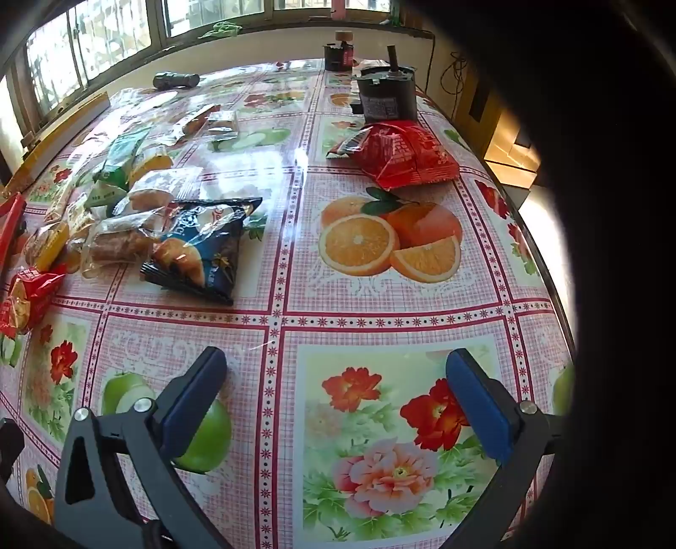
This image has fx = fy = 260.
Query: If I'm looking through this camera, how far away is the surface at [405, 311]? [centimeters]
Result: 12.5 cm
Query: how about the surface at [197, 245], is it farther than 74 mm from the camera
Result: yes
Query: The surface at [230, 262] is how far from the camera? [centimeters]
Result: 12.7 cm
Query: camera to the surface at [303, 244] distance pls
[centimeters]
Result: 14.8 cm
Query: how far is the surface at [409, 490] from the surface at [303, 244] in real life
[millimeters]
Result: 137 mm
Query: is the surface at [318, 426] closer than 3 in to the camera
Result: no
